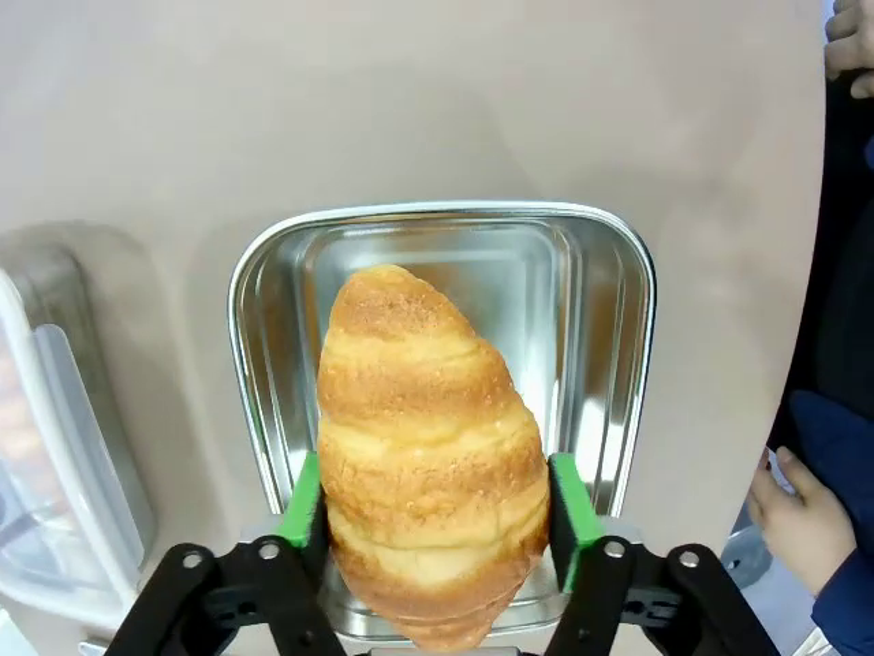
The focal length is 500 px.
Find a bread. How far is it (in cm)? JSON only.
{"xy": [426, 443], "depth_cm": 10.5}
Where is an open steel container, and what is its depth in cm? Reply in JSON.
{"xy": [601, 343], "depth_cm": 17.3}
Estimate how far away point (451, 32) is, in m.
0.16
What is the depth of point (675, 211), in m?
0.19
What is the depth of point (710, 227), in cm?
18.9
